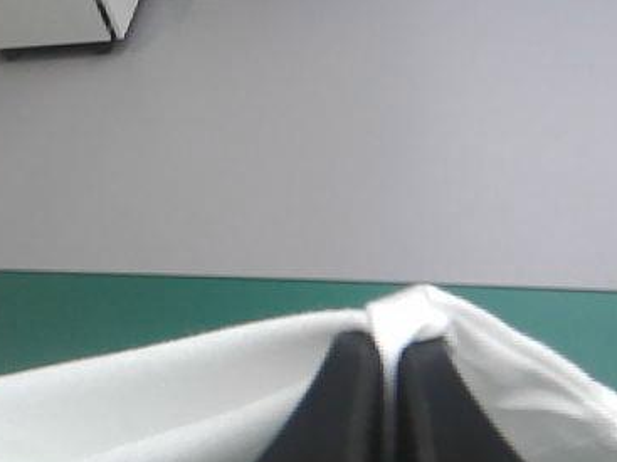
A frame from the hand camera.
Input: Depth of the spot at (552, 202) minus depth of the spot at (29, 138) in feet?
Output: -1.6 ft
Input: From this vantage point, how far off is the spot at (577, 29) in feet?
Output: 6.3 ft
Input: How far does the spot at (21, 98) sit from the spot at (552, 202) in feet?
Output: 4.5 ft
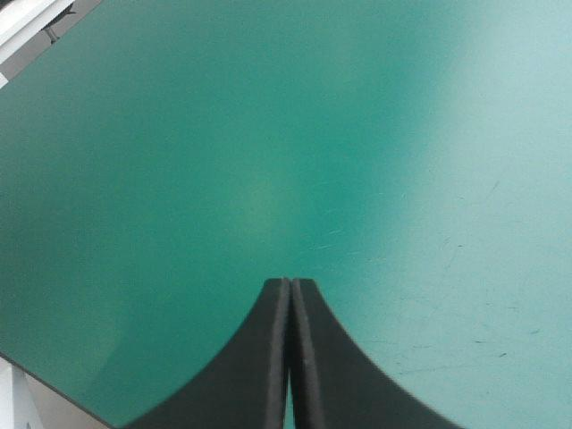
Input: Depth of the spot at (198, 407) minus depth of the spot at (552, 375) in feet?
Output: -0.9 ft
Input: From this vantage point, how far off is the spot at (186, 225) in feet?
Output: 1.6 ft
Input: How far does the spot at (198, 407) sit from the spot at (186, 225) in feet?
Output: 1.4 ft
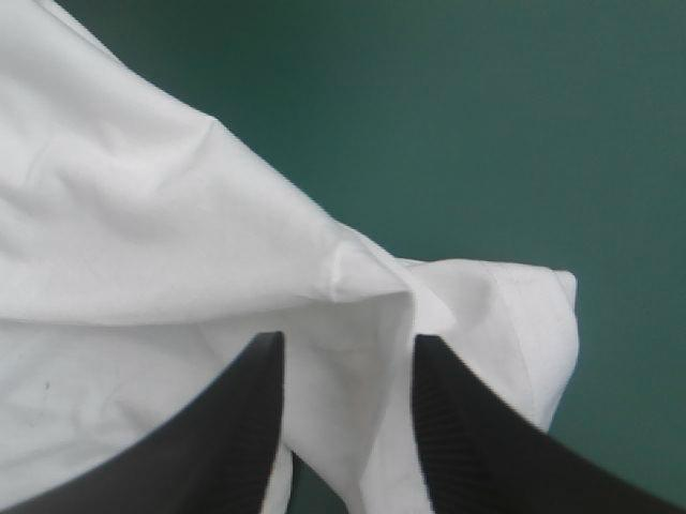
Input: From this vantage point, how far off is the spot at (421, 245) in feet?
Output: 0.7 ft
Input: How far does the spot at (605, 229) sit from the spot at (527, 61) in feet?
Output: 0.2 ft
